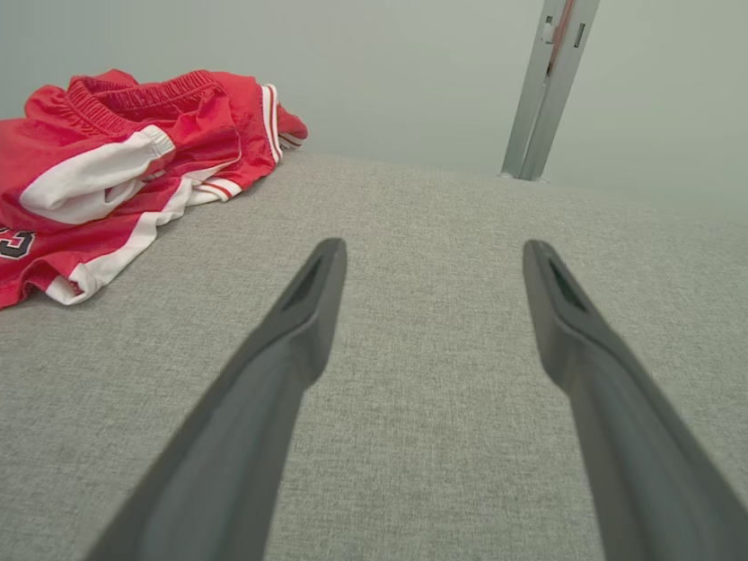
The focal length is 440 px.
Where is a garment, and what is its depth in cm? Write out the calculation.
Position in the image: (123, 151)
Endpoints: (3, 120), (113, 278)
Size in the image = √((113 − 3)² + (278 − 120)²) = 193 px
Physical size ≈ 11.8 cm
Distance from the camera = focal length × physical size / size in the image = 440 × 11.8 / 193 = 26.9 cm
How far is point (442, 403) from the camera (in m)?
0.222
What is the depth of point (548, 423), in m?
0.220
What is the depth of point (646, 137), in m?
0.746
